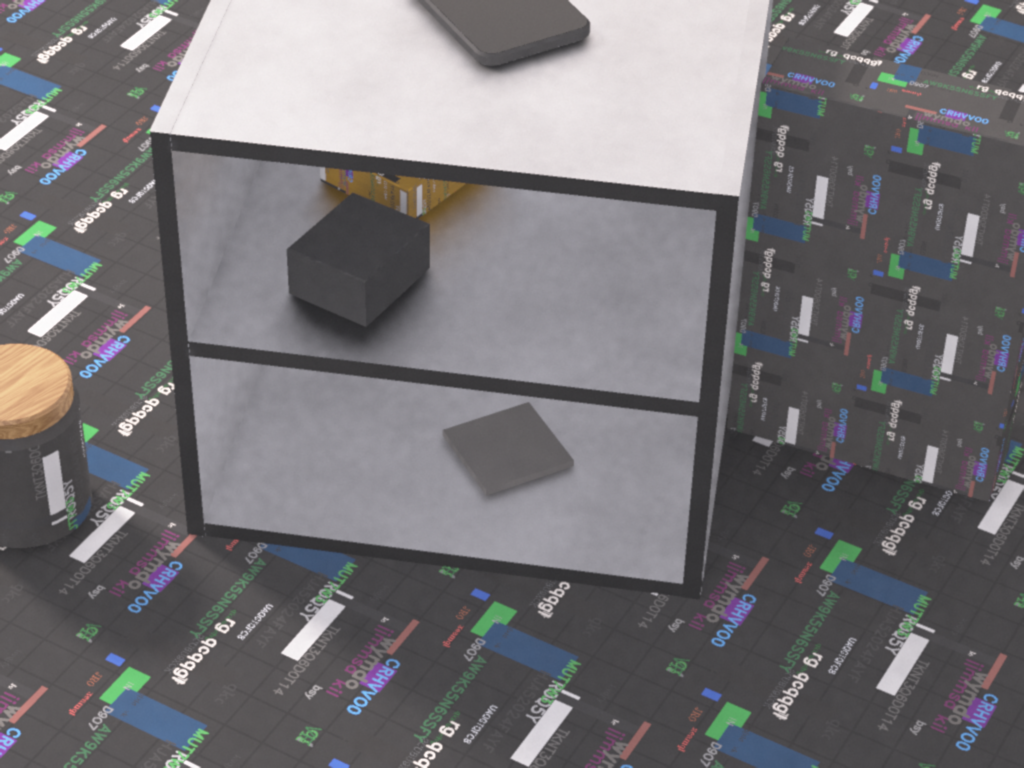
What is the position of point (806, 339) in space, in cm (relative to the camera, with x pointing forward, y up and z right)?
(156.8, 2.8, 18.5)

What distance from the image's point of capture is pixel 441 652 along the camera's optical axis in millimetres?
1486

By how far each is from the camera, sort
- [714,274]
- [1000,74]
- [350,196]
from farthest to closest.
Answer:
[1000,74]
[350,196]
[714,274]

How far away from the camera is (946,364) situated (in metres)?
1.54

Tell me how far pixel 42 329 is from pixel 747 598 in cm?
52.6

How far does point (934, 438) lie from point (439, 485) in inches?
12.37

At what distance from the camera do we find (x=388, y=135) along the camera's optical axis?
4.457 ft

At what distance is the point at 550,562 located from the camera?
1.53 meters

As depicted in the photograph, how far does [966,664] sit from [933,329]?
0.20 meters

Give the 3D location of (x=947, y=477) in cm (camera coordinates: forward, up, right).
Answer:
(159.3, -6.0, 27.8)

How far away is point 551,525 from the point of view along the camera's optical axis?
155.3 centimetres

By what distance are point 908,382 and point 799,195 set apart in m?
0.15

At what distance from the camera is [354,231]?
1.48 meters

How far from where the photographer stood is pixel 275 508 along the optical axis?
5.119 feet

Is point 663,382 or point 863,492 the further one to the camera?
point 863,492

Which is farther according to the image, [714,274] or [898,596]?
[898,596]

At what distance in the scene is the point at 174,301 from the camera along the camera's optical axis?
1.43 m

